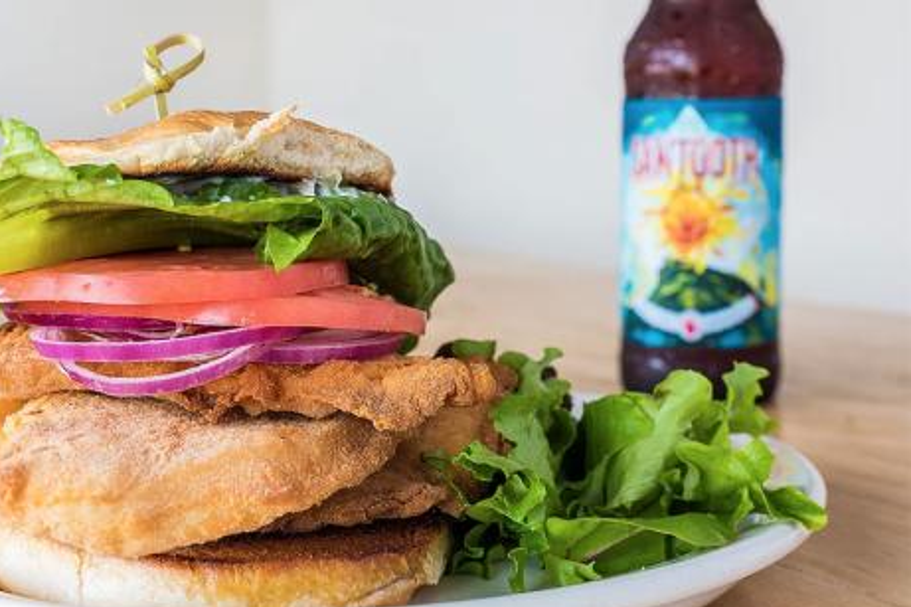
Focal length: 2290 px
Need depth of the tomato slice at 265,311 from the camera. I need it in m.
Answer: around 0.522 m
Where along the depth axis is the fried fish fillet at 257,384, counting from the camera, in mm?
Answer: around 521 mm
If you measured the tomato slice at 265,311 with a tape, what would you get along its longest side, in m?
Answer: around 0.095 m
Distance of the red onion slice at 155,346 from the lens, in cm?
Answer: around 52.1 cm
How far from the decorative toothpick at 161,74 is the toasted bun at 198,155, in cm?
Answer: around 4.8 cm
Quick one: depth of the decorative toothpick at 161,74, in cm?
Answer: around 55.8 cm
